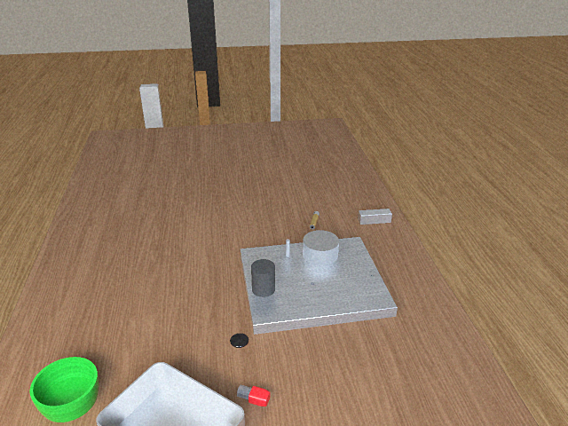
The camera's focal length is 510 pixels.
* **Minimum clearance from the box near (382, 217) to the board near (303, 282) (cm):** 5.9 cm
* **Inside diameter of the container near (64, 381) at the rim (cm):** 6.3 cm
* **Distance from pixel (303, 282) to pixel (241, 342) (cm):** 12.9 cm
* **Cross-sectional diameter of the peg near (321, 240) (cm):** 5.4 cm
